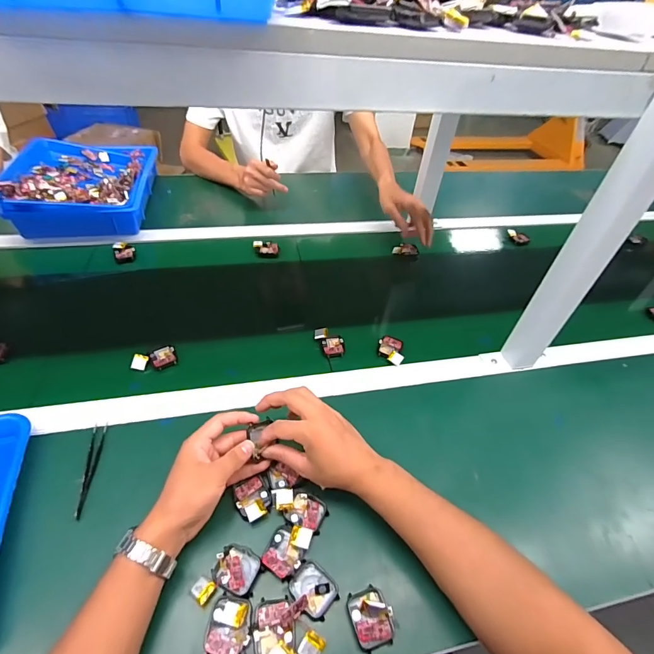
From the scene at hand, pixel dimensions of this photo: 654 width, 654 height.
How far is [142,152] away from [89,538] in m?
0.867

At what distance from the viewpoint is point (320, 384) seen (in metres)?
0.568

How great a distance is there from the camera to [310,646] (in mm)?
345

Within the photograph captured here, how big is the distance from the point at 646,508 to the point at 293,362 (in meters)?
0.493

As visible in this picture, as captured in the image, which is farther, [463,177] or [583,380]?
[463,177]

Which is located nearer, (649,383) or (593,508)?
(593,508)

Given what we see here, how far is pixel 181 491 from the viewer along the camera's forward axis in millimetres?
372

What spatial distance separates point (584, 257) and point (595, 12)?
0.834 feet

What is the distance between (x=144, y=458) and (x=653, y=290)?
143.4 cm

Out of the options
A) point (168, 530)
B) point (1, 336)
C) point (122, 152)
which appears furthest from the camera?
point (1, 336)

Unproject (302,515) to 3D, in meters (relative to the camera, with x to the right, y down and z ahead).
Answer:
(-0.028, 0.211, 0.423)

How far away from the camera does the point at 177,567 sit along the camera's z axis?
14.82 inches

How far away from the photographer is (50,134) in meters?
2.107

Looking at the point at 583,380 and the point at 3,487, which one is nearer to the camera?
the point at 3,487

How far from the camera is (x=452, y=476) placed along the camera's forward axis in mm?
493

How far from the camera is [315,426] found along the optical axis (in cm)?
40.8

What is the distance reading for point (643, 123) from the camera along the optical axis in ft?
1.251

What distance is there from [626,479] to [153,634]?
56.9cm

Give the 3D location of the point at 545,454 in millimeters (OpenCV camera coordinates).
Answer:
(298, 174, 515)

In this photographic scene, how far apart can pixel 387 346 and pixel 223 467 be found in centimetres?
32.4

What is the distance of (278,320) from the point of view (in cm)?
132.7

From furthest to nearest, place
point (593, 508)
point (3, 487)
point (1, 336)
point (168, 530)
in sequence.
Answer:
point (1, 336)
point (593, 508)
point (3, 487)
point (168, 530)

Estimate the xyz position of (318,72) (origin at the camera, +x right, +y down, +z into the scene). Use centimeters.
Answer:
(-0.7, -20.8, 30.8)
